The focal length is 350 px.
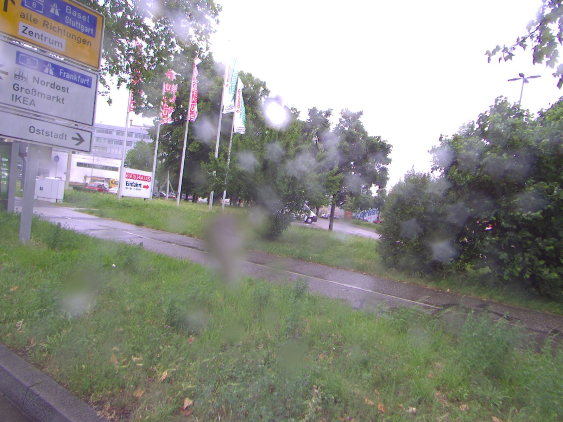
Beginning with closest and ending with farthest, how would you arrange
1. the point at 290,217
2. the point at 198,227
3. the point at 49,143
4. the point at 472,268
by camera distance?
the point at 49,143, the point at 472,268, the point at 290,217, the point at 198,227

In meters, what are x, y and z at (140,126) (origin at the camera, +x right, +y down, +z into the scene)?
(-3.16, -1.84, 8.04)

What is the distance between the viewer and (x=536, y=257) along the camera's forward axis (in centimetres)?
761

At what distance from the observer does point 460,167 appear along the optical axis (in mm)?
10013

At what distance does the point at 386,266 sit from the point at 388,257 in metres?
0.53

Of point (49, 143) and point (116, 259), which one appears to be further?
point (49, 143)

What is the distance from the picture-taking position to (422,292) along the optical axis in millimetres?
7827

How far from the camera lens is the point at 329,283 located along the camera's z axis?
7.54m

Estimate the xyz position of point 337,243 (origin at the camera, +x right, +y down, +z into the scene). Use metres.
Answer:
(2.28, 1.29, 13.94)

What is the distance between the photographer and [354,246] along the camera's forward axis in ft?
44.3

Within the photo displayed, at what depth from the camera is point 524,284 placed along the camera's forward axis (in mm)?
8180

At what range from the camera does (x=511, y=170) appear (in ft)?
27.6

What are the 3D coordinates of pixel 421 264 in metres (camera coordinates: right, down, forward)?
(3.83, 1.41, 9.30)

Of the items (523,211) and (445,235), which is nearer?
(523,211)

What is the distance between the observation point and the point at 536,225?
7.49 m

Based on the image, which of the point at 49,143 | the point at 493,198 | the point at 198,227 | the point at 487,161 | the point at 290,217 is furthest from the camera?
the point at 198,227

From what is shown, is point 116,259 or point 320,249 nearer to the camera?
point 116,259

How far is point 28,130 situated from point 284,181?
25.4 feet

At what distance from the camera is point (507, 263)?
7776 mm

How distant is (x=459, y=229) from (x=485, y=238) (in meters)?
0.88

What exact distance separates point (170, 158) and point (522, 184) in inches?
1921

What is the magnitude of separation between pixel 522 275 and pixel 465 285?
133 centimetres

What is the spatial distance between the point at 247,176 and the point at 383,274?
5656mm
